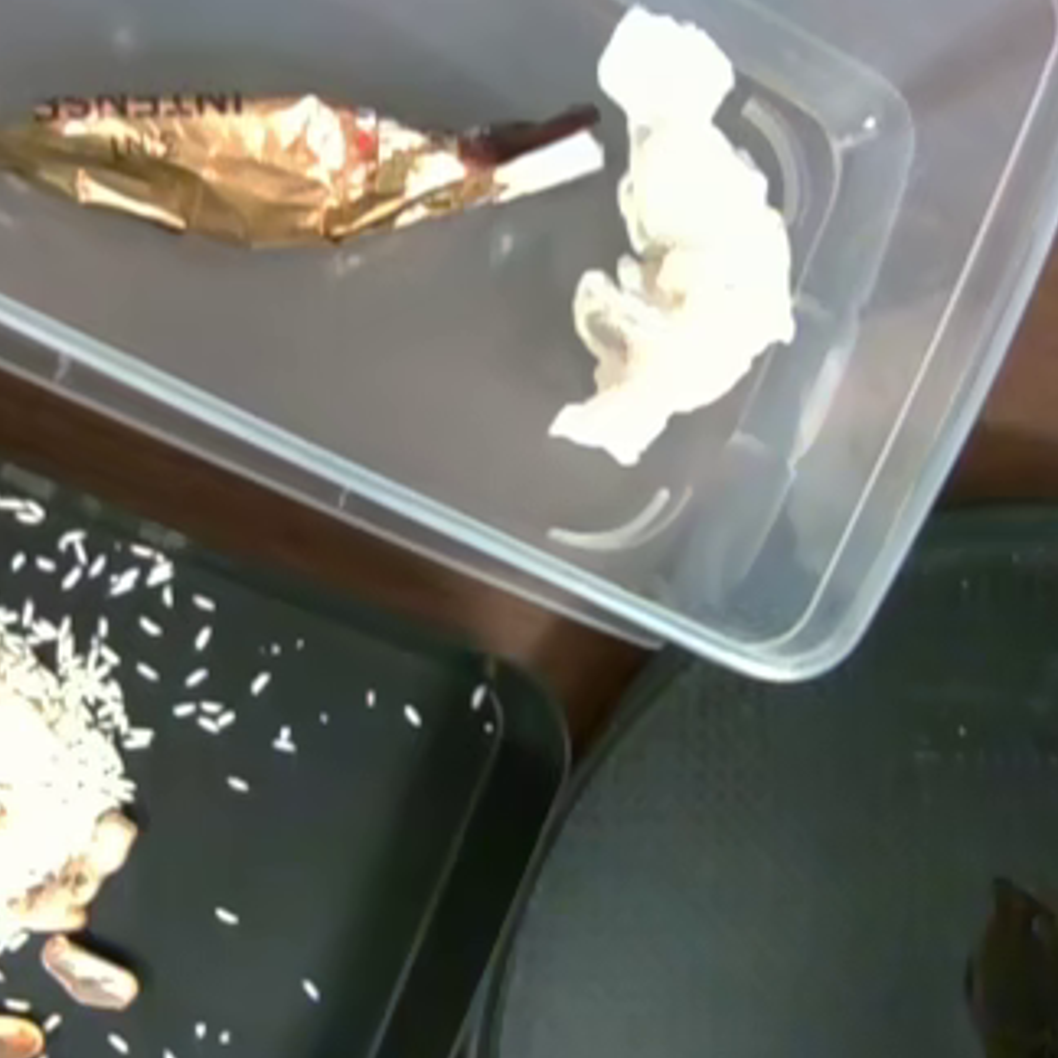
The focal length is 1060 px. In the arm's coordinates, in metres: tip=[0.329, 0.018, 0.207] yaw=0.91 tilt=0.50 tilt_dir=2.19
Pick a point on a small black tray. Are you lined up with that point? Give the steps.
Small black tray: at (403, 726)
Spot straight below the gripper: (346, 691)
Error right in the picture ≈ 0.017 m
Error up in the picture ≈ -0.011 m
Picture right, in the arm's axes = (cos(yaw), sin(yaw)) = (cos(0.91), sin(0.91)) = (0.614, 0.790)
Picture up, in the arm's axes = (-sin(yaw), cos(yaw)) = (-0.790, 0.614)
Move = error right × picture right + error up × picture up = 0.017 × (0.614, 0.790) + (-0.011) × (-0.790, 0.614) = (0.019, 0.007) m
Target = tip + move = (0.329, 0.018) + (0.019, 0.007) = (0.348, 0.025) m
Distance to move = √(0.019² + 0.007²) = 0.02025 m
Lined up (within 0.02 m)? 0.02025 ≥ 0.02, so no
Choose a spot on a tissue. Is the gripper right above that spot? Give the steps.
Tissue: at (677, 249)
Spot straight below the gripper: (346, 691)
Error right in the picture ≈ 0.082 m
Error up in the picture ≈ 0.118 m
Picture right, in the arm's axes = (cos(yaw), sin(yaw)) = (cos(0.91), sin(0.91)) = (0.614, 0.790)
Picture up, in the arm's axes = (-sin(yaw), cos(yaw)) = (-0.790, 0.614)
Move = error right × picture right + error up × picture up = 0.082 × (0.614, 0.790) + 0.118 × (-0.790, 0.614) = (-0.043, 0.137) m
Target = tip + move = (0.329, 0.018) + (-0.043, 0.137) = (0.286, 0.155) m
Distance to move = √((-0.043)² + 0.137²) = 0.144 m
Lined up (within 0.02 m)? 0.144 ≥ 0.02, so no
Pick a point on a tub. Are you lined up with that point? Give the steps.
Tub: at (922, 465)
Spot straight below the gripper: (346, 691)
Error right in the picture ≈ 0.117 m
Error up in the picture ≈ 0.058 m
Picture right, in the arm's axes = (cos(yaw), sin(yaw)) = (cos(0.91), sin(0.91)) = (0.614, 0.790)
Picture up, in the arm's axes = (-sin(yaw), cos(yaw)) = (-0.790, 0.614)
Move = error right × picture right + error up × picture up = 0.117 × (0.614, 0.790) + 0.058 × (-0.790, 0.614) = (0.026, 0.128) m
Target = tip + move = (0.329, 0.018) + (0.026, 0.128) = (0.355, 0.146) m
Distance to move = √(0.026² + 0.128²) = 0.131 m
Lined up (within 0.02 m)? 0.131 ≥ 0.02, so no
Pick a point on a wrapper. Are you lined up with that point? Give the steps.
Wrapper: at (240, 164)
Spot straight below the gripper: (346, 691)
Error right in the picture ≈ -0.031 m
Error up in the picture ≈ 0.141 m
Picture right, in the arm's axes = (cos(yaw), sin(yaw)) = (cos(0.91), sin(0.91)) = (0.614, 0.790)
Picture up, in the arm's axes = (-sin(yaw), cos(yaw)) = (-0.790, 0.614)
Move = error right × picture right + error up × picture up = -0.031 × (0.614, 0.790) + 0.141 × (-0.790, 0.614) = (-0.130, 0.062) m
Target = tip + move = (0.329, 0.018) + (-0.130, 0.062) = (0.199, 0.080) m
Distance to move = √((-0.130)² + 0.062²) = 0.144 m
Lined up (within 0.02 m)? 0.144 ≥ 0.02, so no
